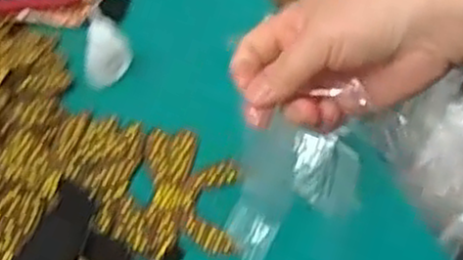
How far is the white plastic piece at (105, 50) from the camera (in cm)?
51.7
